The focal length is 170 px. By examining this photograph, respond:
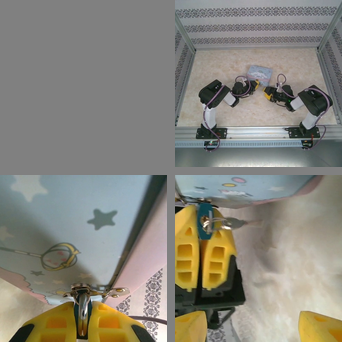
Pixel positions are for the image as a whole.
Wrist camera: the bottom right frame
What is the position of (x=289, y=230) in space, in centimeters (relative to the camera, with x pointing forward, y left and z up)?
(14.6, -2.7, 2.4)

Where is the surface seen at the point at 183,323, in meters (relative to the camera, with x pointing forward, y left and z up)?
(0.075, 0.034, -0.030)

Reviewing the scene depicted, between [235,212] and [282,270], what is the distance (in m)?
0.191

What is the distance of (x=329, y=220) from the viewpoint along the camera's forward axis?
0.332 feet

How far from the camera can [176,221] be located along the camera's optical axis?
118 millimetres

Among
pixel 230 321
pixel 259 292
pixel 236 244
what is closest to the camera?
pixel 259 292

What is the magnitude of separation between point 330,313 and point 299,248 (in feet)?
0.171

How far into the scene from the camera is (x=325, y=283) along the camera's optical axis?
0.114 m

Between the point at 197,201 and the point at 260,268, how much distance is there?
13.7cm

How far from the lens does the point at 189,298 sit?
14.1 cm

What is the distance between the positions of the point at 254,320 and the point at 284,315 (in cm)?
14.5

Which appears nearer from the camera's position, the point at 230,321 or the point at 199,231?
the point at 199,231

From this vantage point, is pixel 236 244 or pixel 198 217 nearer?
pixel 198 217

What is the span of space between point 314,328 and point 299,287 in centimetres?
7.4

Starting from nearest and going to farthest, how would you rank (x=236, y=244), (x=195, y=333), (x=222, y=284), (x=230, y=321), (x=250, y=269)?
(x=195, y=333), (x=222, y=284), (x=250, y=269), (x=236, y=244), (x=230, y=321)

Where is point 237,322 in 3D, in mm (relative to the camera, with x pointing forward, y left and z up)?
(526, 65, -200)

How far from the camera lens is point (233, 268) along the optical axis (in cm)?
14.3

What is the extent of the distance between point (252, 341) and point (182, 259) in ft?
0.993

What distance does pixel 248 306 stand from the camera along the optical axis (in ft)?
1.134

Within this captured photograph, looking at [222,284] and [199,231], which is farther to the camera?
[222,284]

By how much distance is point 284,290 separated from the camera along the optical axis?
0.173m

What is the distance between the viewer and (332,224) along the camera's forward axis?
9.9 cm

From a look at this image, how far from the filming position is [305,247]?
0.419 feet
